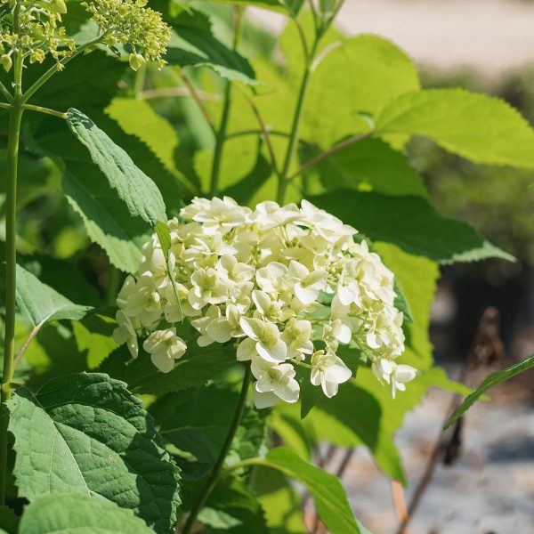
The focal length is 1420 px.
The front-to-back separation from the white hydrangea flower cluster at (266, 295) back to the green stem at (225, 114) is 0.22 meters.
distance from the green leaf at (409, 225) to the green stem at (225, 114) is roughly 0.14 meters
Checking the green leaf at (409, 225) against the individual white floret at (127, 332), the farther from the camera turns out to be the green leaf.
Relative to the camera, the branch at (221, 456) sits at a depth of 0.70 meters.
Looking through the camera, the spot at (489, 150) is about 0.82 meters away.
